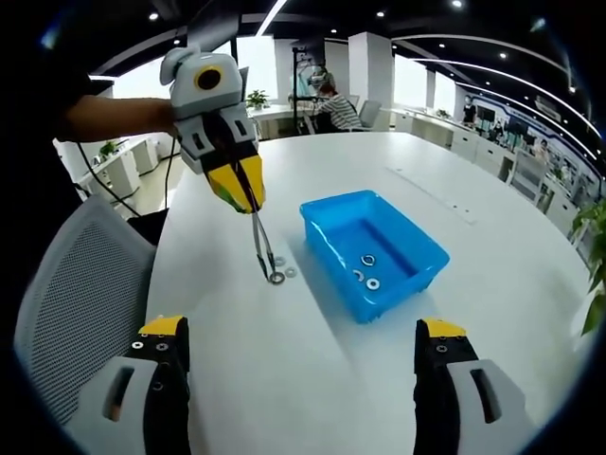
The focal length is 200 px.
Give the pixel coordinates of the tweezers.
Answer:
(262, 243)

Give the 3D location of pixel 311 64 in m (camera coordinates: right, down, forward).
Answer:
(0.075, -1.597, 1.431)

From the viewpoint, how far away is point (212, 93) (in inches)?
5.88

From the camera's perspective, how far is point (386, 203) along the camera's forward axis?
268 millimetres

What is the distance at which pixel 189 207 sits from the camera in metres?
0.39

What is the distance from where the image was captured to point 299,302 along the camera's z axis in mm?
211

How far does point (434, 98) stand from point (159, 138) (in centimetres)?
698.3

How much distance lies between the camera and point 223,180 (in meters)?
0.15

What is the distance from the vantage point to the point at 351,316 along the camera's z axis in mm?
195

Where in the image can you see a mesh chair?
(80, 285)

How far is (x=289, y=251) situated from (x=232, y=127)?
17.5cm

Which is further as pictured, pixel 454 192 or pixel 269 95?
pixel 269 95

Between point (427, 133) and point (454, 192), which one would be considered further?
point (427, 133)

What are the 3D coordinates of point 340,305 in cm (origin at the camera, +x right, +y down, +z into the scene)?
(4.0, 8.1, 20.6)

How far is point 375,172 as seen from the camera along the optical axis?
1.585 feet

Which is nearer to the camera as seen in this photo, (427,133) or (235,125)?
(235,125)

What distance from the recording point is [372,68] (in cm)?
288.8

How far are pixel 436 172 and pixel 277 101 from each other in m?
4.03

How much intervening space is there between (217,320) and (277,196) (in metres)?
0.27
